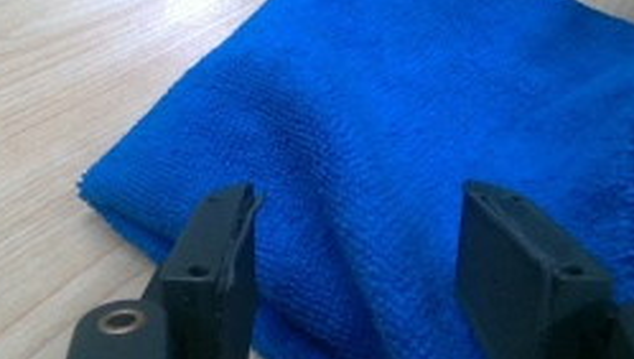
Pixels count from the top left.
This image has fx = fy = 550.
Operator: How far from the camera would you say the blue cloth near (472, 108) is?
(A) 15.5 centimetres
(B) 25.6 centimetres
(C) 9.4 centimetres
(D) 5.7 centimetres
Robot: A
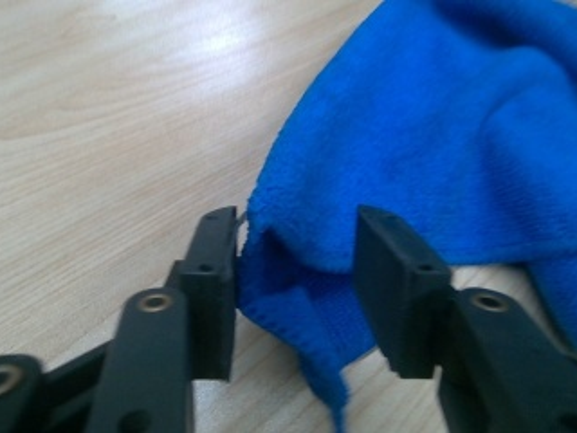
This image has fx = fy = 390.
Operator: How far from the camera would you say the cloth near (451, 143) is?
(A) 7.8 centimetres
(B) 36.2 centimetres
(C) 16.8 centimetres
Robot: C
